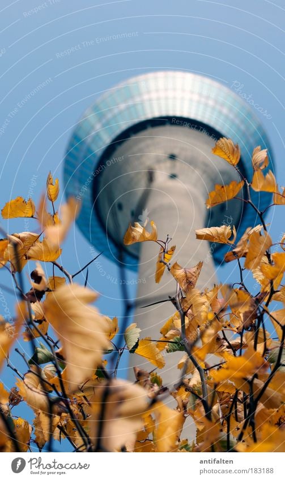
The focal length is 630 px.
**Question:** What distance is there between the yellow leaf seen at x=77, y=329 and the orange leaf seen at x=224, y=193?
(A) 18.0 centimeters (B) 8.8 centimeters (C) 4.3 centimeters (D) 2.1 centimeters
**Answer:** A

**Question:** What's the depth to point x=39, y=402?
(A) 32.4 centimeters (B) 49.3 centimeters
**Answer:** B

**Question:** What distance separates the orange leaf seen at x=224, y=193 from the camera?
(A) 53.0 centimeters (B) 97.7 centimeters
**Answer:** A

